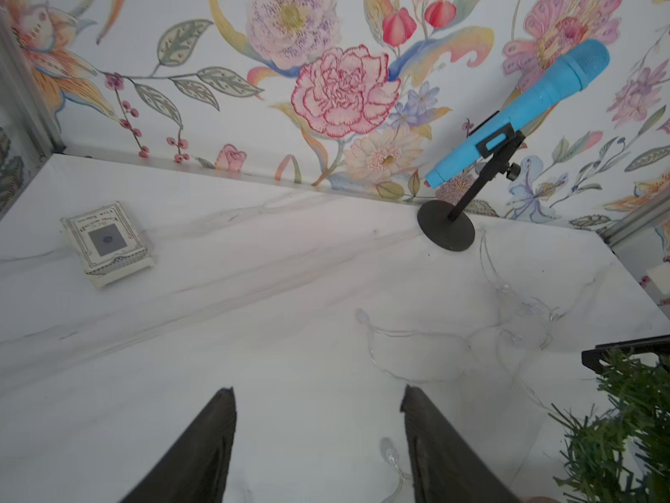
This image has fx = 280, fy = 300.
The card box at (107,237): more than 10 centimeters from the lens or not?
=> yes
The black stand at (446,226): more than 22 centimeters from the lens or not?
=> yes
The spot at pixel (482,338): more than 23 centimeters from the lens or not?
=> yes
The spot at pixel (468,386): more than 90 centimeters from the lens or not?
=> no
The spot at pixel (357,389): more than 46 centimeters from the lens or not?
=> no
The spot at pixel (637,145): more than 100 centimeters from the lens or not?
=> no
